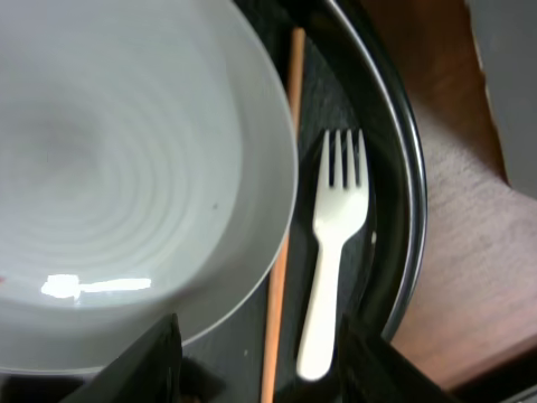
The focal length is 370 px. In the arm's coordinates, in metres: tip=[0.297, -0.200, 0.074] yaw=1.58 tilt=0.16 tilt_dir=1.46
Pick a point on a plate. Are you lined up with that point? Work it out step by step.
Plate: at (101, 151)
Where the gripper would land: (234, 196)
Error right in the picture ~ -0.053 m
Error up in the picture ~ 0.024 m
Picture right, in the arm's axes = (cos(yaw), sin(yaw)) = (cos(1.58), sin(1.58)) = (-0.009, 1.000)
Picture up, in the arm's axes = (-sin(yaw), cos(yaw)) = (-1.000, -0.009)
Move = error right * picture right + error up * picture up = -0.053 * (-0.009, 1.000) + 0.024 * (-1.000, -0.009) = (-0.024, -0.053) m
Target = tip + move = (0.297, -0.200) + (-0.024, -0.053) = (0.273, -0.253) m
Distance to move = sqrt((-0.024)**2 + (-0.053)**2) = 0.058 m
Lined up (within 0.02 m)? 0.058 >= 0.02, so no
